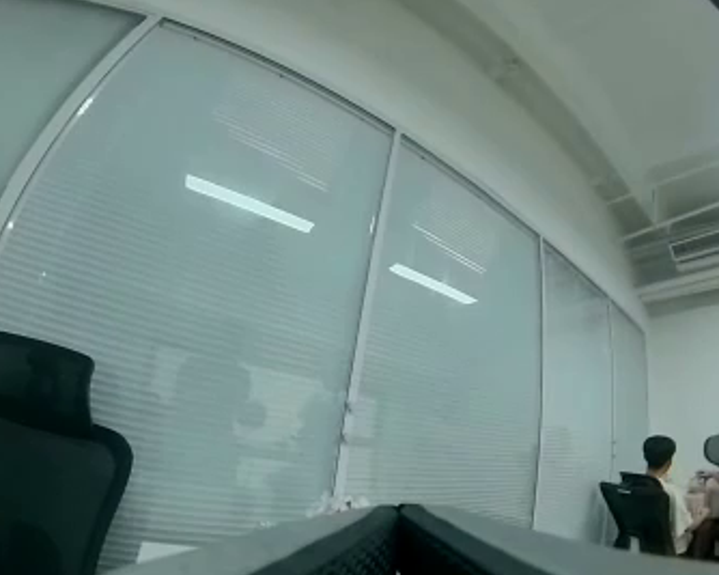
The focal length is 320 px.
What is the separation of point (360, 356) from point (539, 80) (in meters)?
2.52

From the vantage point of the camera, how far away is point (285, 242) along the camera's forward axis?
1.02 meters

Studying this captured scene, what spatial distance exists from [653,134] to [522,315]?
214.4 centimetres

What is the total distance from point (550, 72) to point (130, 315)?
8.605ft

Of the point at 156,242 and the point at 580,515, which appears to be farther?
the point at 580,515

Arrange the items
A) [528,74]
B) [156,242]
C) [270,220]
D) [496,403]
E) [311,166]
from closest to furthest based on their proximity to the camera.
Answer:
[156,242] → [270,220] → [311,166] → [496,403] → [528,74]

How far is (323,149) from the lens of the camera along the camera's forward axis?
3.971ft

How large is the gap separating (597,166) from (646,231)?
791 millimetres

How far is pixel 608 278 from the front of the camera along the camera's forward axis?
236.3cm

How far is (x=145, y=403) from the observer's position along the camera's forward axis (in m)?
0.71

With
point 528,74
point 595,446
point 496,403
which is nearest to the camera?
point 496,403

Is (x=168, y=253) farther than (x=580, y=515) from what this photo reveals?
No

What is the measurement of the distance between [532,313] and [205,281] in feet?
5.02

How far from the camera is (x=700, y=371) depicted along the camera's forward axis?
2.18 m

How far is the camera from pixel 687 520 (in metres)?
1.05

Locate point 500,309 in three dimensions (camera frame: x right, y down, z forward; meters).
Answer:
(0.665, 0.088, 1.451)

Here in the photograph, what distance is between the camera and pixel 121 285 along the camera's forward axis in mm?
766

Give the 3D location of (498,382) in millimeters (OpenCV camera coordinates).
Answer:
(616, 410, 1312)

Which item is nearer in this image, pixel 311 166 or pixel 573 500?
pixel 311 166

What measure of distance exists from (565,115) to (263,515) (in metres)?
3.24

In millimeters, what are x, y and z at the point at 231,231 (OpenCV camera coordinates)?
(-374, -170, 952)

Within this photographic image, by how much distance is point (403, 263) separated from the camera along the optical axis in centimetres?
123.0

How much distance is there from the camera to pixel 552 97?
7.287 ft
